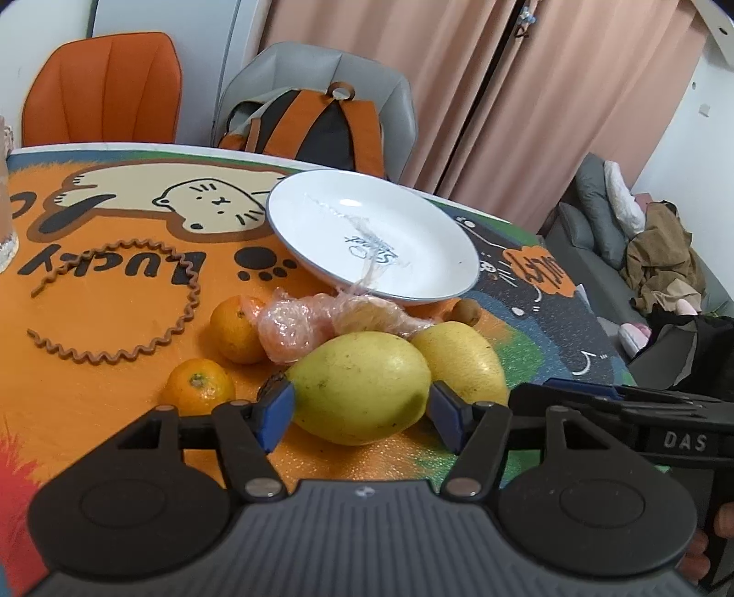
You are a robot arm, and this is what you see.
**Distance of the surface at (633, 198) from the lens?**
157.0 centimeters

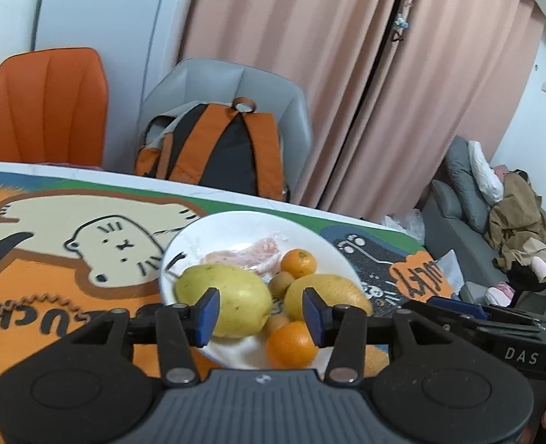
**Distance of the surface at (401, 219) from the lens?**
200.6 centimeters

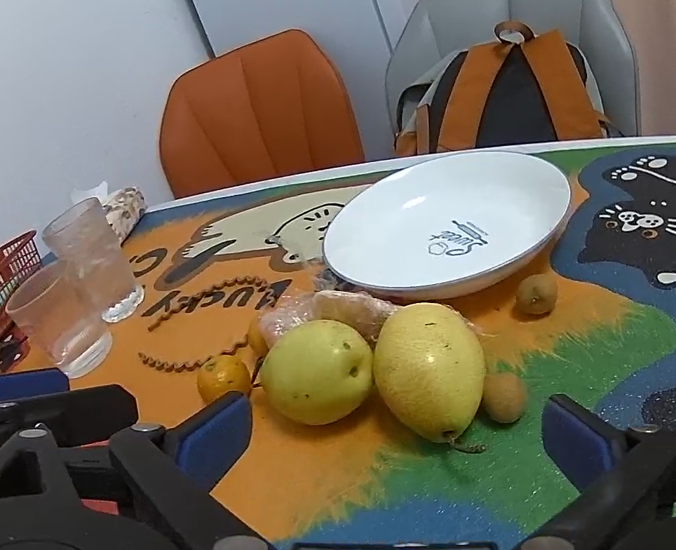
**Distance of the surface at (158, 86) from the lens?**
118.9 centimeters

